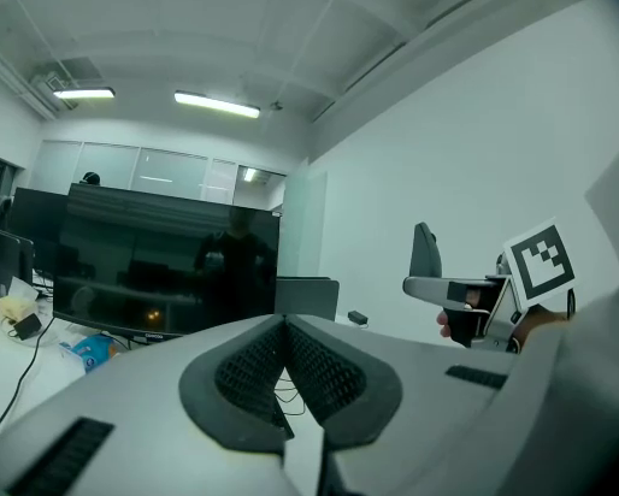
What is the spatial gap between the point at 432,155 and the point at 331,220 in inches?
57.14

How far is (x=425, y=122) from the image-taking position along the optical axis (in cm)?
126.5

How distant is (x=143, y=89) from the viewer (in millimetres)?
1995

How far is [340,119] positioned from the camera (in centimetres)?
306.4

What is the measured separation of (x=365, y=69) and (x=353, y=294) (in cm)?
353.3

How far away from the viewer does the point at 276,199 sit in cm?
385.9

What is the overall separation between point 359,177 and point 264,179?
236.0 cm

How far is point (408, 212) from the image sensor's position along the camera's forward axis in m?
1.487

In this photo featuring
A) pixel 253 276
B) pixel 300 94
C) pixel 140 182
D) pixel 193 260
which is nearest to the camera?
pixel 193 260

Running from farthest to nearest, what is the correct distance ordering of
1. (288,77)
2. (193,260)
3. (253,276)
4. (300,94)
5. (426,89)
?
(300,94) → (288,77) → (426,89) → (253,276) → (193,260)

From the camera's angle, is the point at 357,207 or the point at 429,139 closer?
the point at 429,139

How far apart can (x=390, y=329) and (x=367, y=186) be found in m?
1.452

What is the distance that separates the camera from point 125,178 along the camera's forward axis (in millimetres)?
2243

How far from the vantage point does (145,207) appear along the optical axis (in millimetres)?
371

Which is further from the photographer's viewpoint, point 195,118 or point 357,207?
point 195,118

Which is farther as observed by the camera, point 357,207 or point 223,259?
point 357,207

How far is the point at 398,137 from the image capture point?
1.541 meters

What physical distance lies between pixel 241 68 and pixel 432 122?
324.7cm

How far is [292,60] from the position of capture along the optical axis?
209.5 centimetres

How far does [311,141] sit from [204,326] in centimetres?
442.3

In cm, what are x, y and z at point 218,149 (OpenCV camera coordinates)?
(-176.5, -193.0, 298.0)

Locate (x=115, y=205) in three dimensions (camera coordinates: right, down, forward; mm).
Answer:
(-533, -105, 327)

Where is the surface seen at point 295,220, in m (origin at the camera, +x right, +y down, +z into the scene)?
(-0.224, -0.446, 2.963)
